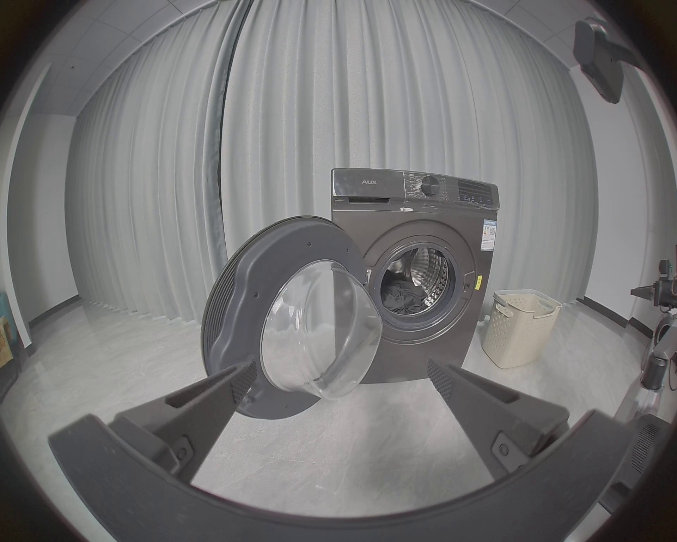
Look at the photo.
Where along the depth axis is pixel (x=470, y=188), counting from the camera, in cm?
The depth is 48.5 centimetres.
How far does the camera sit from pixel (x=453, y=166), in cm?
84.7 centimetres from the camera.
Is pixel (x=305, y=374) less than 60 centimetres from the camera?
Yep
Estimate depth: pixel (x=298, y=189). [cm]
About 87.6 centimetres.
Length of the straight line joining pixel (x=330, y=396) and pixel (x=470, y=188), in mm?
Roughly 695 millimetres in a straight line.
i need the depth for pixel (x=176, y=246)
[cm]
Close to 99.0 centimetres.
